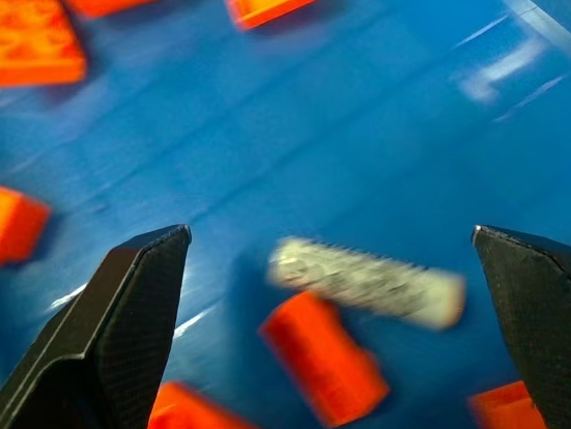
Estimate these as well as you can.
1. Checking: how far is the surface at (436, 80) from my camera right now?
13.4 centimeters
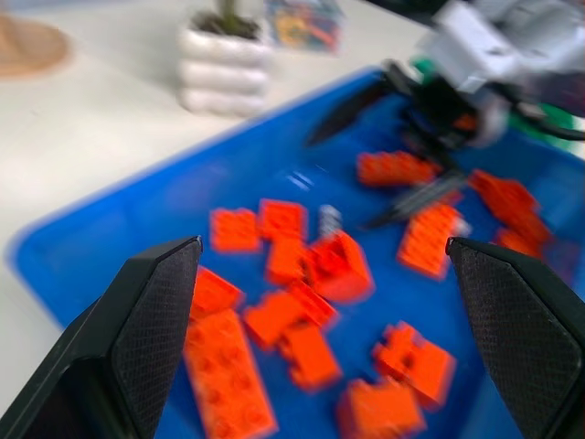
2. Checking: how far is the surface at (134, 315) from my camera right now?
6.3 centimeters
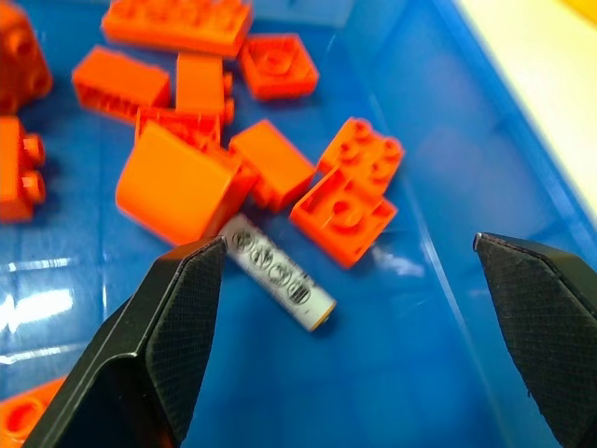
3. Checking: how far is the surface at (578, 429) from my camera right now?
6.4 centimeters
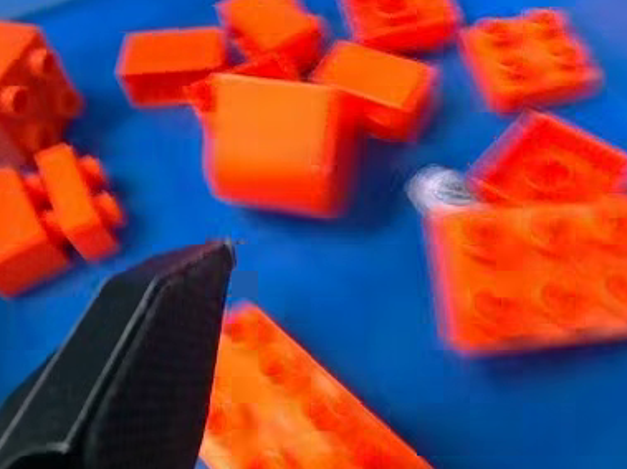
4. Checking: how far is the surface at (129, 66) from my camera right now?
20.0 centimeters
